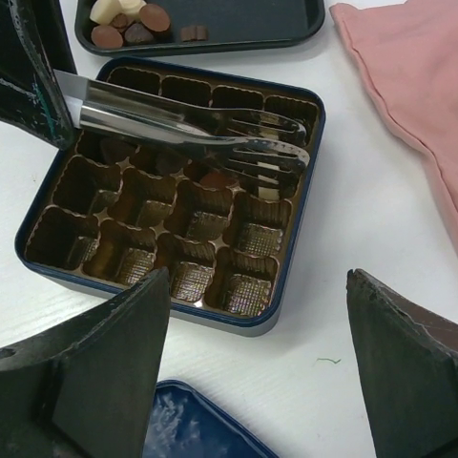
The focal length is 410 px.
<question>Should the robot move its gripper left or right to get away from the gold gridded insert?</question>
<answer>right</answer>
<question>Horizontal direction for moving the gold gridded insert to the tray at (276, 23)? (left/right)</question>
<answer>right</answer>
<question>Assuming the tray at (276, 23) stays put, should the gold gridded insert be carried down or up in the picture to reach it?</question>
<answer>up</answer>
